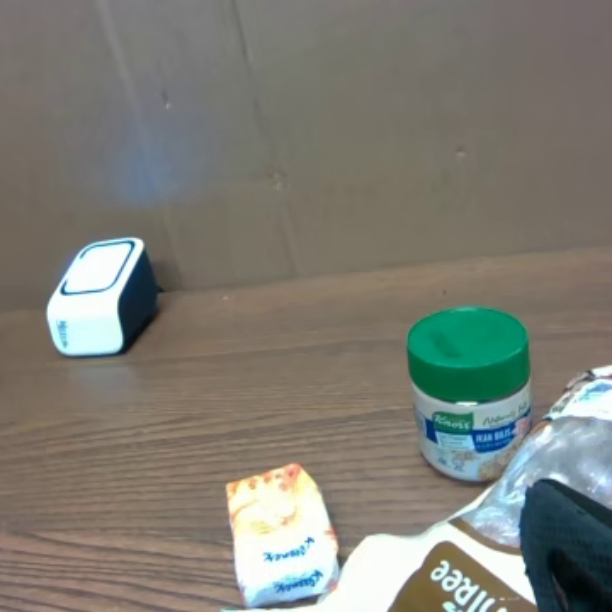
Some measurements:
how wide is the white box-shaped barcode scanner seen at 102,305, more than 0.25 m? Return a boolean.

false

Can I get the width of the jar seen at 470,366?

0.060 m

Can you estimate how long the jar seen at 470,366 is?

0.099 m

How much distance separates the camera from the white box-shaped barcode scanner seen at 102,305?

0.566 m

